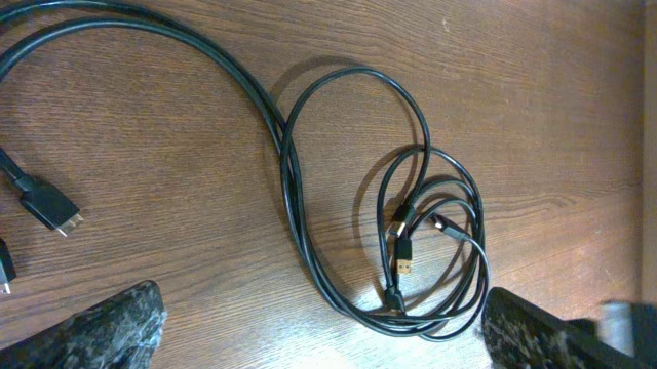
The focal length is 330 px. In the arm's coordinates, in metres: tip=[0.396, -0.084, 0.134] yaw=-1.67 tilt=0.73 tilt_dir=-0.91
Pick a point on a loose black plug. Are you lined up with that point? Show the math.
Loose black plug: pixel (49, 205)
Spot straight below the gripper: (206, 239)
Offset right in the picture ≈ -0.081 m
Offset up in the picture ≈ 0.023 m
Picture right, in the arm's axes = (cos(yaw), sin(yaw)) = (cos(-1.67), sin(-1.67)) = (-0.099, -0.995)
Picture up, in the arm's axes = (-sin(yaw), cos(yaw)) = (0.995, -0.099)
Move = offset right * picture right + offset up * picture up = -0.081 * (-0.099, -0.995) + 0.023 * (0.995, -0.099) = (0.031, 0.078) m
New position = tip + move = (0.396, -0.084) + (0.031, 0.078) = (0.427, -0.006) m
Length of the move = sqrt(0.031^2 + 0.078^2) = 0.084 m
Lined up (within 0.02 m)? 0.084 >= 0.02, so no
